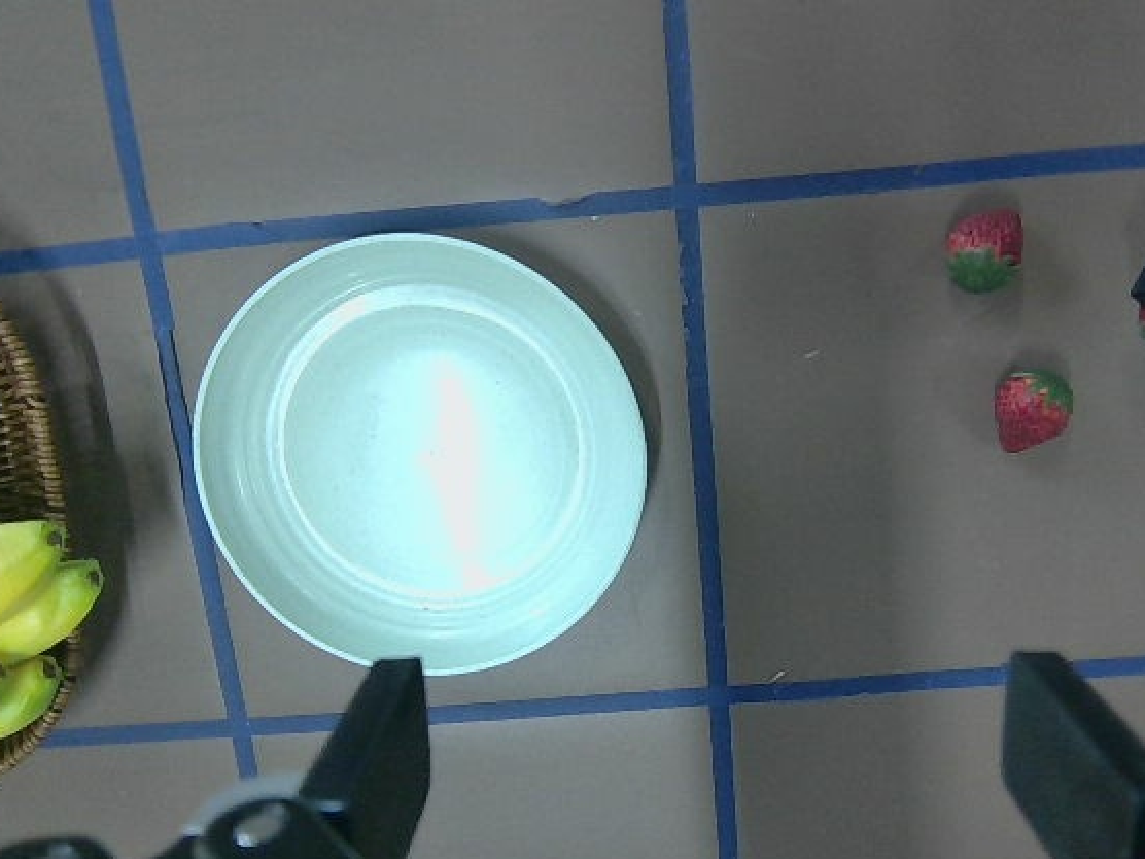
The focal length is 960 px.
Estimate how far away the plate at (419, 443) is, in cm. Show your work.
True size ≈ 19.7 cm
Opposite edges: (194, 455), (645, 455)
Size in the image = 645 − 194 = 451 px
Depth = focal length × true size ÷ size in the image = 960 × 19.7 ÷ 451 = 41.9 cm
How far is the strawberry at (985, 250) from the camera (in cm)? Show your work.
True size ≈ 3.2 cm
Opposite edges: (985, 213), (985, 291)
Size in the image = 291 − 213 = 78 px
Depth = focal length × true size ÷ size in the image = 960 × 3.2 ÷ 78 = 39.4 cm
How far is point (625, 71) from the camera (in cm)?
40.3
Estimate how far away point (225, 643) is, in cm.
46.8
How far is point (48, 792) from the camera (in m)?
0.489
